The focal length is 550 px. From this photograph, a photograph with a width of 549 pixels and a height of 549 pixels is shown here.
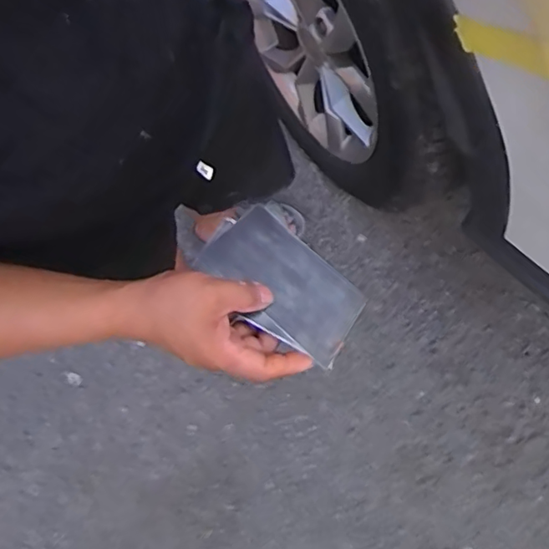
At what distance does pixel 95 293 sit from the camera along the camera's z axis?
0.412 m

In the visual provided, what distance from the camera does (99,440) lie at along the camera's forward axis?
51.33 inches

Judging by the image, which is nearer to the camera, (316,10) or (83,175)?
(83,175)

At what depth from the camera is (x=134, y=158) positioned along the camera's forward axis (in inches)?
14.16

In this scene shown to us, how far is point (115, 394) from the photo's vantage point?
1.304 m

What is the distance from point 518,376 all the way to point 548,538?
34.6 centimetres

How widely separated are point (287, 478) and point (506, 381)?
0.555 m

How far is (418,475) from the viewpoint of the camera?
1.244 metres

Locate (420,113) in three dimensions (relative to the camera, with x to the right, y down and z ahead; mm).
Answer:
(208, -229, 765)

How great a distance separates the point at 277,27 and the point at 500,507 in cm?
114.9

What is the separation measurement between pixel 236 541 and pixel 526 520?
639 mm

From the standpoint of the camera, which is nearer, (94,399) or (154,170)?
(154,170)

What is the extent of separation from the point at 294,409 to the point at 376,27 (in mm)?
839

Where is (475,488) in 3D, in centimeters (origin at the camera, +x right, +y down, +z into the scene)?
(44.9, 47.5, 123.5)

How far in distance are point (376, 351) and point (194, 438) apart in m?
0.455

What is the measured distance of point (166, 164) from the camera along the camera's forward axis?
0.446m

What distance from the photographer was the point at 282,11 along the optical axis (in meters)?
1.010

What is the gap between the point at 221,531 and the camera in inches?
49.66

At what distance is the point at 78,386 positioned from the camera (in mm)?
1309

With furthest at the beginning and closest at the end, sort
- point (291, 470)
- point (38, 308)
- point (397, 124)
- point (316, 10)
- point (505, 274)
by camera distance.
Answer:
1. point (505, 274)
2. point (291, 470)
3. point (316, 10)
4. point (397, 124)
5. point (38, 308)

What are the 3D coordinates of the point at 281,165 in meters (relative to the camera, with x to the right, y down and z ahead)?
(0.012, -0.174, 0.869)

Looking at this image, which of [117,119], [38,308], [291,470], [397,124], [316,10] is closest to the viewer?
[117,119]

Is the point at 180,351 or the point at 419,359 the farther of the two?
the point at 419,359
